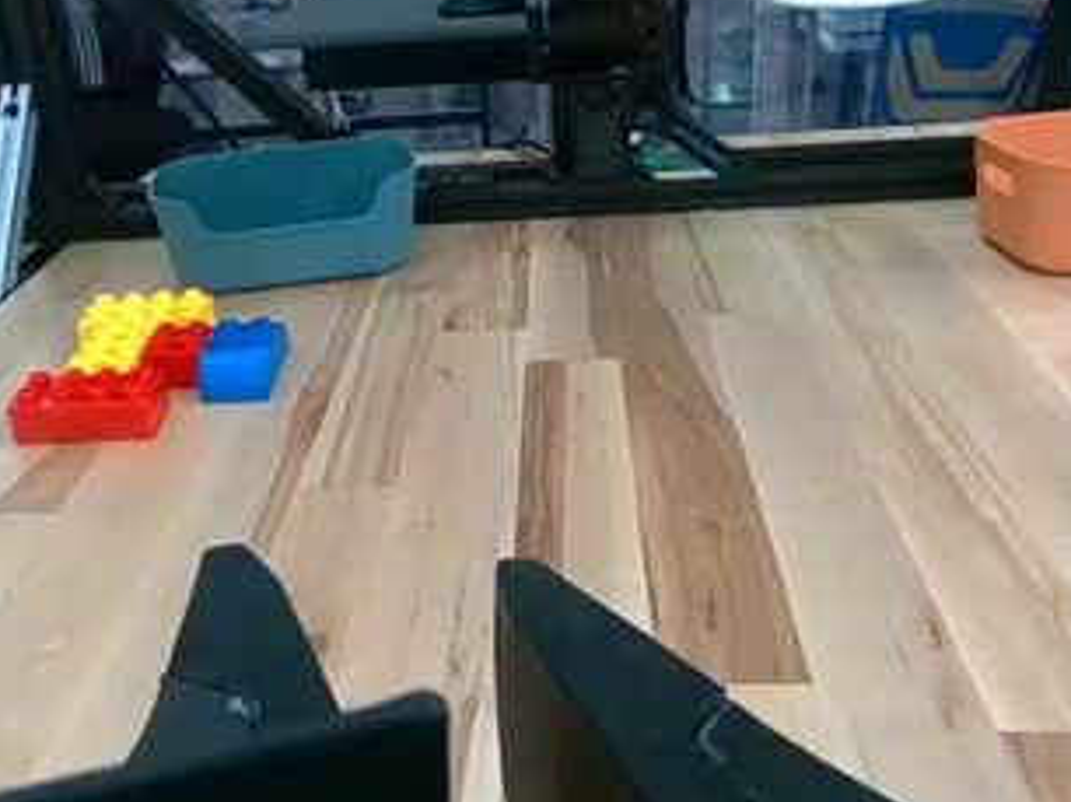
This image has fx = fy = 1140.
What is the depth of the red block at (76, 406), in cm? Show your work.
Real span ≈ 7.0 cm
Endpoints: (8, 409), (165, 404)
Span in pixels = √((165 - 8)² + (409 - 404)²) = 157 px
Depth = focal length · real span / span in pixels = 1140 · 7.0 / 157 = 50.8 cm
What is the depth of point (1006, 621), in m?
0.341
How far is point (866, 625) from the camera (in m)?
0.347
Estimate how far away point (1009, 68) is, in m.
3.419
